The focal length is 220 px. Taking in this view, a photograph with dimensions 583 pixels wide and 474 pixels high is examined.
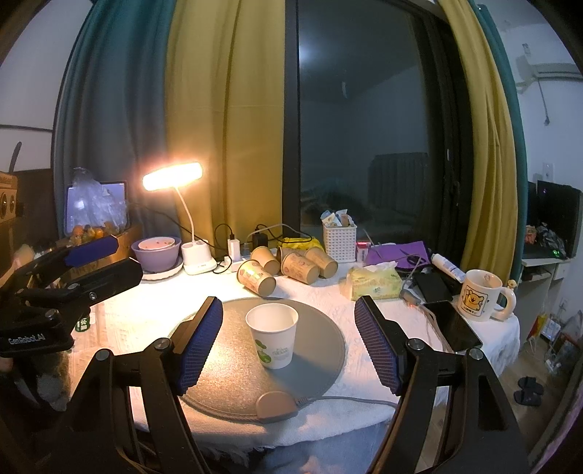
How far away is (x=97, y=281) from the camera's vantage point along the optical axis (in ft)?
0.300

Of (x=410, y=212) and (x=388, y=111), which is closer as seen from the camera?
(x=388, y=111)

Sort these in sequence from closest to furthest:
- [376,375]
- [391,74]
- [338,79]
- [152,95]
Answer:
[376,375], [152,95], [338,79], [391,74]

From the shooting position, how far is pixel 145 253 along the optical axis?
543 millimetres

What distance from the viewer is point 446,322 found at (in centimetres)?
33.4

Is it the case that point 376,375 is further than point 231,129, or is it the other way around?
point 231,129

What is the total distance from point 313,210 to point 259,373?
2.077ft

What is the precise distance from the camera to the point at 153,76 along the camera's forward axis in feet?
1.509

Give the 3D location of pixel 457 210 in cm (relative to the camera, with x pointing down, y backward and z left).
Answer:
(-14.4, -88.0, -84.1)

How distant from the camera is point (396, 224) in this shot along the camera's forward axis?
1001 millimetres

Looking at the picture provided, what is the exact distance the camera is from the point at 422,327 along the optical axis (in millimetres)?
354

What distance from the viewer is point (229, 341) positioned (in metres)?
0.355

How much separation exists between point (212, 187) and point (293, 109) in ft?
1.249

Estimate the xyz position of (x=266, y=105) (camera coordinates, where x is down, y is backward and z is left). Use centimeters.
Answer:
(-39.3, -57.5, 6.2)

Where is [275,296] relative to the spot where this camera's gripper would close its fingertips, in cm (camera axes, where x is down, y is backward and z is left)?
(9.6, -38.0, 3.0)

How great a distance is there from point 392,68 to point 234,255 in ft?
3.688

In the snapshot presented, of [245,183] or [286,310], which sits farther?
[245,183]

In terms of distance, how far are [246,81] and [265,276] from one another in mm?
560

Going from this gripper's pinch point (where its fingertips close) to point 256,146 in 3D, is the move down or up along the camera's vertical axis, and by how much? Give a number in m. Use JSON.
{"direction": "up", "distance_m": 0.312}

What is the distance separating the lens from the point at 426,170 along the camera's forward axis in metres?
0.995

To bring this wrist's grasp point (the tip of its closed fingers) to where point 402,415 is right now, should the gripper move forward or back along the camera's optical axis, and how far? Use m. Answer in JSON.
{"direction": "back", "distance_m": 0.087}

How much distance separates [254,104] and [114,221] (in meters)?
0.553

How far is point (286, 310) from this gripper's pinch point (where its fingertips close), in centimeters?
20.3

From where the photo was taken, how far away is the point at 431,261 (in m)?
0.561

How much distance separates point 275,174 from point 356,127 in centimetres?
42.2

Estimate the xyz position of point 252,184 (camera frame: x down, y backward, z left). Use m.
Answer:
(-0.169, -0.668, 0.107)

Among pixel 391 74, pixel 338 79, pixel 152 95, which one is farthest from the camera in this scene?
pixel 391 74
